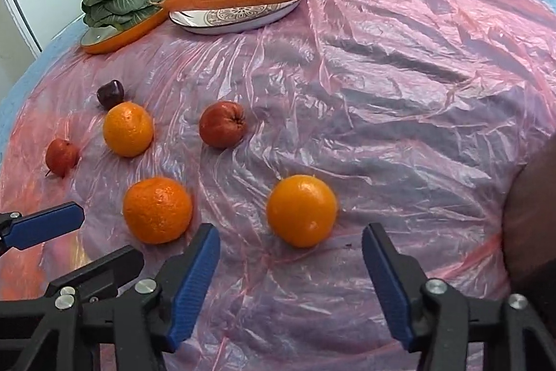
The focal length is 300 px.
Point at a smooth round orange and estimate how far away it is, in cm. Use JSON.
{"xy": [300, 205], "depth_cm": 14.8}
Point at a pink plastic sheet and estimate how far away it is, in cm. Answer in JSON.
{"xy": [412, 88], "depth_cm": 20.3}
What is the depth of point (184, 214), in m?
0.17
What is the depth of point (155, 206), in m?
0.16
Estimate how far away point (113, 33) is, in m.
0.40
